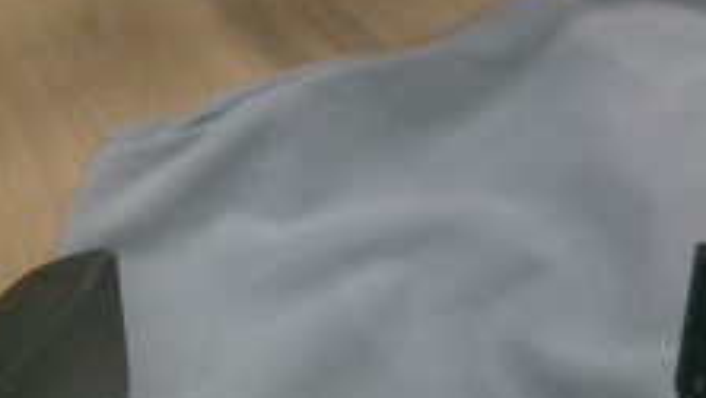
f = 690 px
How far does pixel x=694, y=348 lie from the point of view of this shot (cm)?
Maybe 9.6 cm.
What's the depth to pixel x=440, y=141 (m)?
Maybe 0.199 m.
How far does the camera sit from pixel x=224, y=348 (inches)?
Roughly 6.3 in from the viewpoint.
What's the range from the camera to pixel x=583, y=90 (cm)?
The depth is 21.0 cm.
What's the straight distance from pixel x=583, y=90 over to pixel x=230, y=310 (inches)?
About 4.8 in.
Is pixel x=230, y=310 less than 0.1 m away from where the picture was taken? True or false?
false
